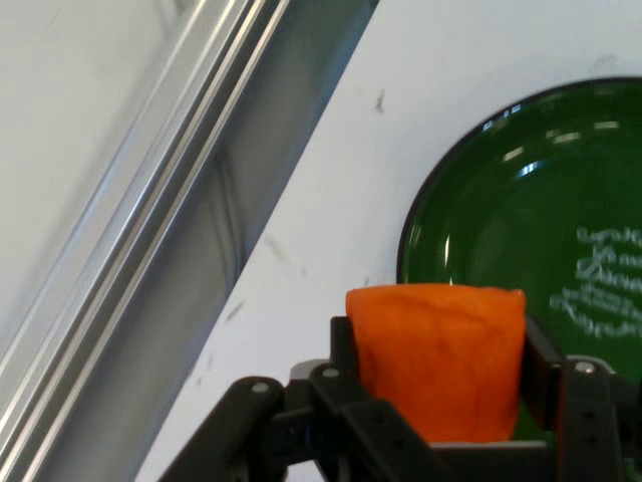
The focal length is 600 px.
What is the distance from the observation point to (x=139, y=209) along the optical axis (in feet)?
1.72

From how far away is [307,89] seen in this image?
2.649 ft

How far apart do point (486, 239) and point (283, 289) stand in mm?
143

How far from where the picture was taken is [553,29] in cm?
41.1

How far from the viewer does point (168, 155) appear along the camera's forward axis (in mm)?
529

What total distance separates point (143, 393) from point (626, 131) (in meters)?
0.58

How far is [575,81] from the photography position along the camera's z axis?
1.202 ft

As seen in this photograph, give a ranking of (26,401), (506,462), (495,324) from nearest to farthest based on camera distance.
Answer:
(506,462)
(495,324)
(26,401)

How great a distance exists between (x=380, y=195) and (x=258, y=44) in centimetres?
23.5

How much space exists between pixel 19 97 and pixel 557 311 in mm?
444

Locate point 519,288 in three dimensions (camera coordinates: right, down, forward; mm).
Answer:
(119, 29, 367)

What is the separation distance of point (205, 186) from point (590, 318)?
47.3 centimetres

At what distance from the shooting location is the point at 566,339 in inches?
13.79

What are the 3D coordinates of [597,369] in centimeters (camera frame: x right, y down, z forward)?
(6.0, 2.8, 13.4)

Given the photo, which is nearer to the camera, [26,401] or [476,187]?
[476,187]

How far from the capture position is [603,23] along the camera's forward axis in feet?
1.31

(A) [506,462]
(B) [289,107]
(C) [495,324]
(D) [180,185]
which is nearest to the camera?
(A) [506,462]

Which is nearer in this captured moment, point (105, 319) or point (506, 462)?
point (506, 462)

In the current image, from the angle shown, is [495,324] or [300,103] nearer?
[495,324]

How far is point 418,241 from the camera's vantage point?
382 mm

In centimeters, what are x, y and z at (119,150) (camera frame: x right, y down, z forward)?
(-18.0, -8.1, 54.5)

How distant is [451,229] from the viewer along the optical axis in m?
0.39

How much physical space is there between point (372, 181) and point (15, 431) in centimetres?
34.5
